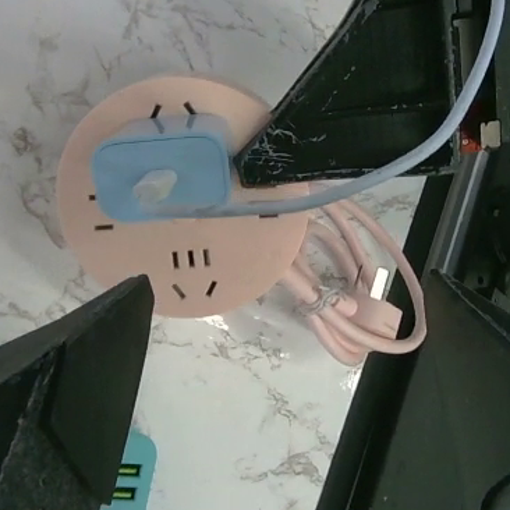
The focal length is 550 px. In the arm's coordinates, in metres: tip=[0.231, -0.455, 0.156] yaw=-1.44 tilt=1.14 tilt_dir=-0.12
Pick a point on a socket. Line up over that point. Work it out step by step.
Socket: pixel (208, 266)
Going straight down, the gripper lands at: (183, 303)
Gap right in the image ≈ 0.006 m
Gap up in the image ≈ 0.015 m
Image right, in the arm's axes = (cos(yaw), sin(yaw)) = (cos(-1.44), sin(-1.44)) = (0.130, -0.991)
Image up, in the arm's axes = (-sin(yaw), cos(yaw)) = (0.991, 0.130)
Move = gap right * image right + gap up * image up = 0.006 * (0.130, -0.991) + 0.015 * (0.991, 0.130) = (0.016, -0.004) m
New position = tip + move = (0.231, -0.455) + (0.016, -0.004) = (0.247, -0.459) m
Distance to move = sqrt(0.016^2 + (-0.004)^2) = 0.016 m
Lined up before the move (within 0.02 m)? 0.016 < 0.02, so yes
